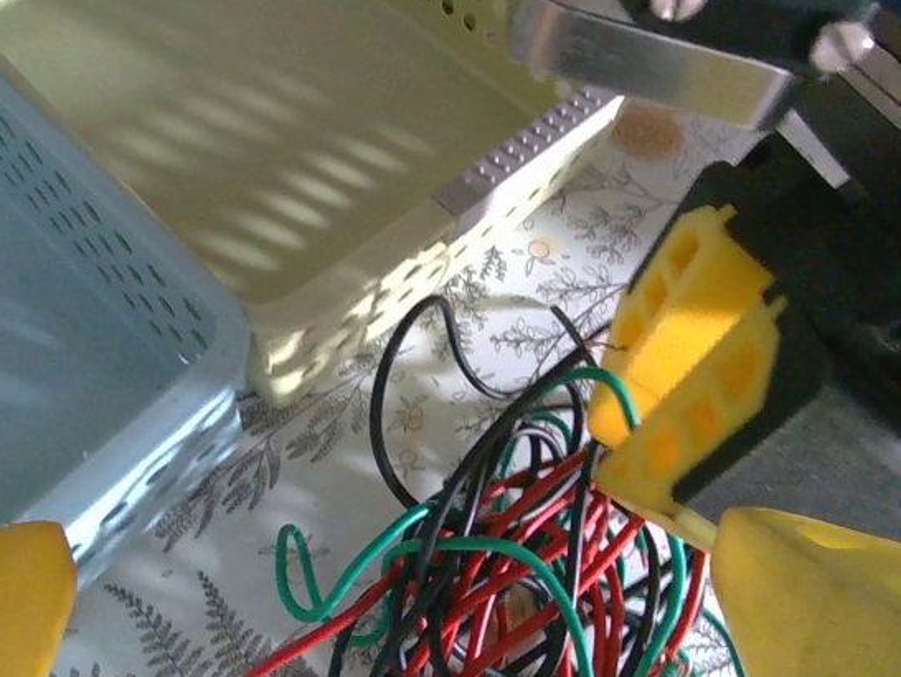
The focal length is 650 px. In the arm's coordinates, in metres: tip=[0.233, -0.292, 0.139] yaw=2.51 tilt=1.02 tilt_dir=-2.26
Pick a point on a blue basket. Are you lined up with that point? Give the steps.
Blue basket: at (45, 354)
Going straight down, the gripper lands at: (357, 634)
Offset right in the picture: about -0.113 m
Offset up in the picture: about 0.092 m
Picture right, in the arm's axes = (cos(yaw), sin(yaw)) = (cos(2.51), sin(2.51)) = (-0.807, 0.590)
Picture up, in the arm's axes = (-sin(yaw), cos(yaw)) = (-0.590, -0.807)
Move = offset right * picture right + offset up * picture up = -0.113 * (-0.807, 0.590) + 0.092 * (-0.590, -0.807) = (0.037, -0.141) m
Goal = tip + move = (0.233, -0.292) + (0.037, -0.141) = (0.270, -0.433) m
Length of the move = sqrt(0.037^2 + (-0.141)^2) = 0.146 m
Lined up (within 0.02 m)? 0.146 >= 0.02, so no
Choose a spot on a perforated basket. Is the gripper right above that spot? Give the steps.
Perforated basket: at (301, 88)
Going straight down, the gripper lands at: (357, 634)
Offset right in the picture: about -0.029 m
Offset up in the picture: about 0.235 m
Picture right, in the arm's axes = (cos(yaw), sin(yaw)) = (cos(2.51), sin(2.51)) = (-0.807, 0.590)
Picture up, in the arm's axes = (-sin(yaw), cos(yaw)) = (-0.590, -0.807)
Move = offset right * picture right + offset up * picture up = -0.029 * (-0.807, 0.590) + 0.235 * (-0.590, -0.807) = (-0.115, -0.207) m
Goal = tip + move = (0.233, -0.292) + (-0.115, -0.207) = (0.118, -0.499) m
Length of the move = sqrt((-0.115)^2 + (-0.207)^2) = 0.237 m
Lined up (within 0.02 m)? 0.237 >= 0.02, so no
